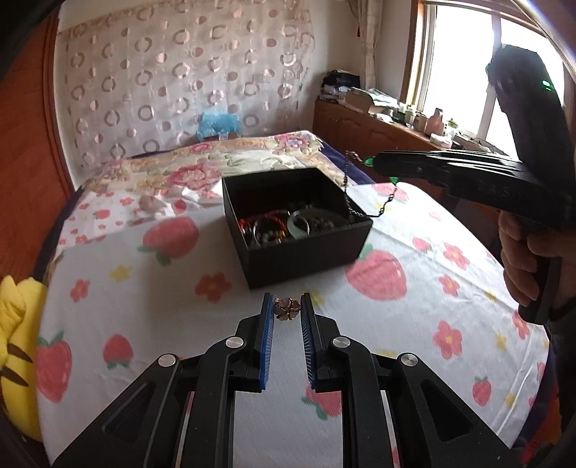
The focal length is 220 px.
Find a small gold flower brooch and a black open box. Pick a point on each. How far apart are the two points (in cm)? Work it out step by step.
Small gold flower brooch: pixel (287, 309), depth: about 12.7 cm
Black open box: pixel (306, 252), depth: about 19.4 cm
Offset across the image: about 3.5 cm
Depth offset = 19.4 - 12.7 = 6.7 cm
Total distance = sqrt(offset across the image^2 + depth offset^2) = sqrt(3.5^2 + 6.7^2) = 7.6 cm
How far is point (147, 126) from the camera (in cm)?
139.5
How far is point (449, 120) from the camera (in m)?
1.058
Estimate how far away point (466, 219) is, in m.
1.222
